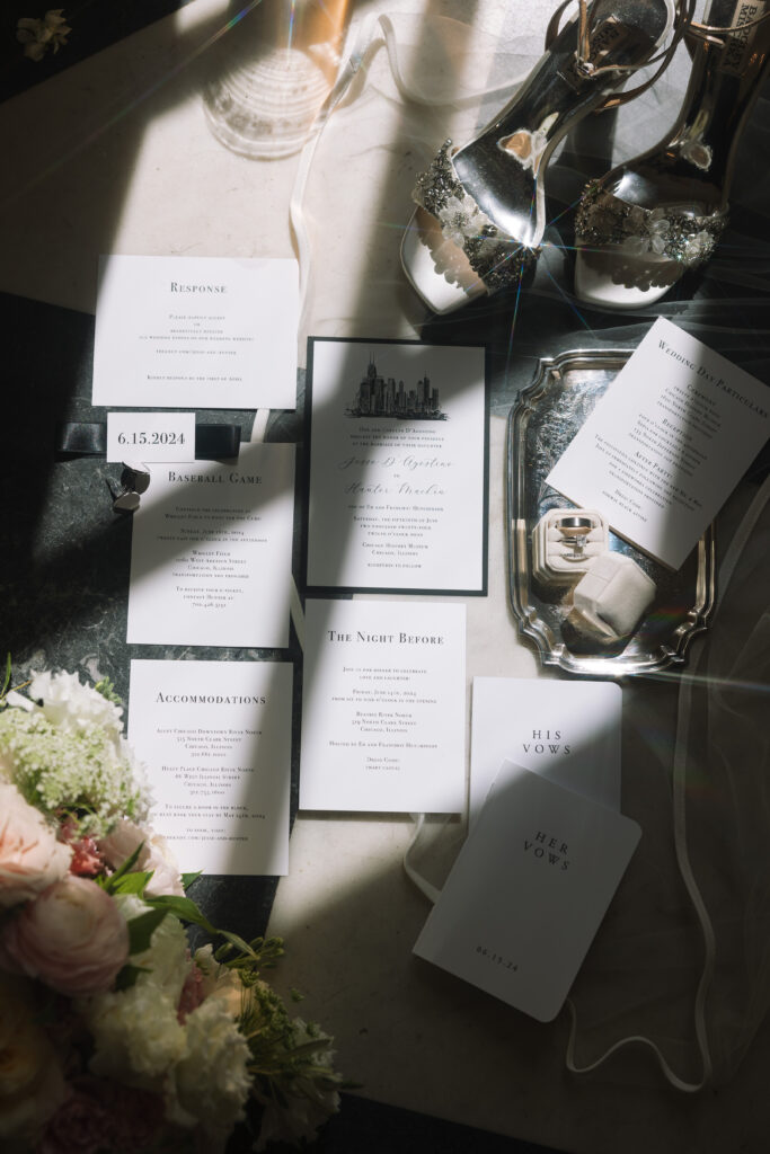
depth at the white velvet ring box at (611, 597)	71.9 cm.
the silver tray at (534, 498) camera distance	73.9 cm.
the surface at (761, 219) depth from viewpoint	74.8 cm.
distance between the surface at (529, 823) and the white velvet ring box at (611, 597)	15.8 cm.
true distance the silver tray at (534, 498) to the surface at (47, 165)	41.4 cm.
